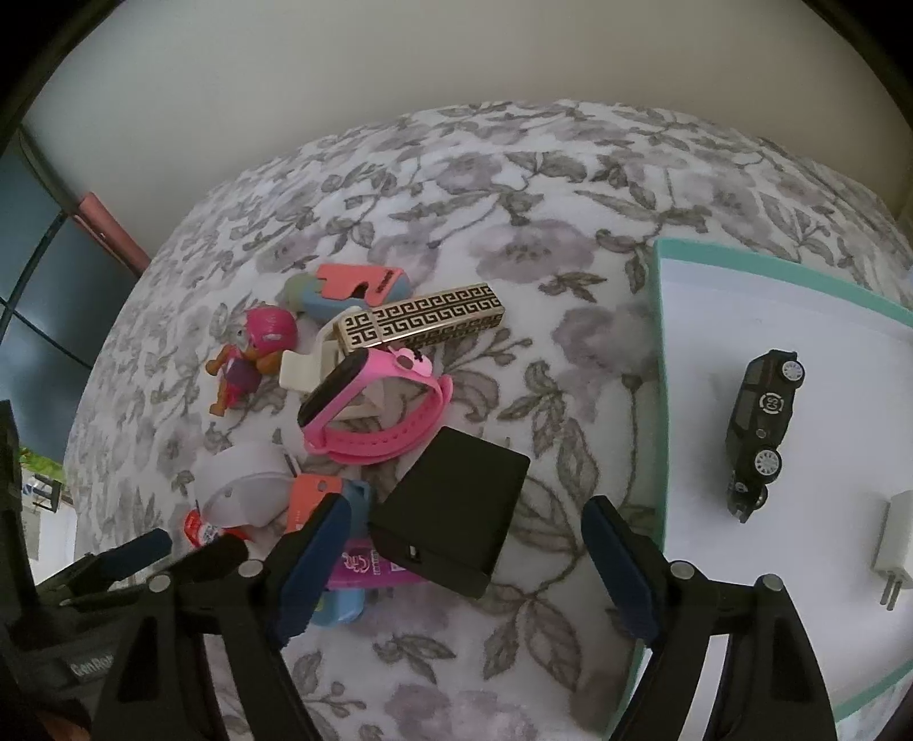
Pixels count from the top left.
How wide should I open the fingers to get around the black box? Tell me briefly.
Probably around 0.040 m.
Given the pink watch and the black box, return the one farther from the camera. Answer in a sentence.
The more distant is the pink watch.
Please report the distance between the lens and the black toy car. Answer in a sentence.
The depth is 0.097 m.
